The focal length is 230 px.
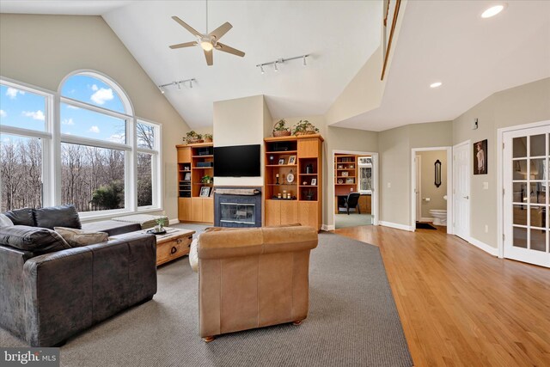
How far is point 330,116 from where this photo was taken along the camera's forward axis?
5660mm

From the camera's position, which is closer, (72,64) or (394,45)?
(394,45)

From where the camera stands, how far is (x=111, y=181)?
17.1 feet

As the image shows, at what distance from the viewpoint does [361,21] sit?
12.7ft

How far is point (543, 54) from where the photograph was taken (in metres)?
2.56

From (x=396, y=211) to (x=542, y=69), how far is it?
3.54m

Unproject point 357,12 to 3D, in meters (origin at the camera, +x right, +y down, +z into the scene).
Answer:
(1.36, -2.80, 3.77)

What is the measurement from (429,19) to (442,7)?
0.15 metres

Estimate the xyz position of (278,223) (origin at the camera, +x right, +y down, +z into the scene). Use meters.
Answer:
(0.10, 0.98, 5.71)

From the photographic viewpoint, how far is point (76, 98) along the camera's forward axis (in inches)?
177

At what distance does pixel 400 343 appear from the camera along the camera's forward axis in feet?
5.65

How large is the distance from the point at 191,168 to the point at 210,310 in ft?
18.0

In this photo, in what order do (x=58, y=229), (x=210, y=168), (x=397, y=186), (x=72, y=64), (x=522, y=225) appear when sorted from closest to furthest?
1. (x=58, y=229)
2. (x=522, y=225)
3. (x=72, y=64)
4. (x=397, y=186)
5. (x=210, y=168)

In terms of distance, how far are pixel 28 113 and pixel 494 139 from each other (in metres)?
7.62

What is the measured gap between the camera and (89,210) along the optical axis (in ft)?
15.8

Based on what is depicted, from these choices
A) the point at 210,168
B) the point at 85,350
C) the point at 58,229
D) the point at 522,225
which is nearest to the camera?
the point at 85,350

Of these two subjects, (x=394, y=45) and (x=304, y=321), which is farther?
(x=394, y=45)

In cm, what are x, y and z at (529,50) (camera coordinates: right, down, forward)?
(275, -144, 248)

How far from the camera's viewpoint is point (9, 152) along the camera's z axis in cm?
366

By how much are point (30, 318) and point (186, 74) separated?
5.36 m

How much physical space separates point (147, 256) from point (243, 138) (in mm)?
3968

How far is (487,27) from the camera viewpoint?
208 centimetres

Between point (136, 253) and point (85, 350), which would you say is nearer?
point (85, 350)
